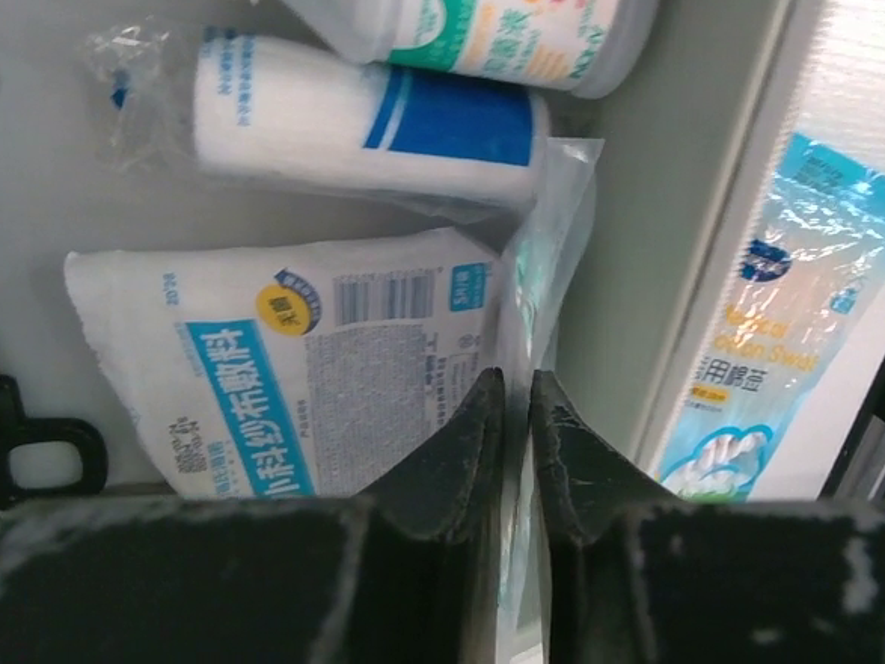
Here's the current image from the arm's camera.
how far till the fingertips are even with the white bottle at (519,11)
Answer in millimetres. About 49 millimetres.
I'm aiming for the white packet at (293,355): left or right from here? Left, no doubt.
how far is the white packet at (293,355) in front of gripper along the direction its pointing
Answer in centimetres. 2.4 centimetres ahead.
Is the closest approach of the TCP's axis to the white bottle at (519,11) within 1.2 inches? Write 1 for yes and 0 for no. 0
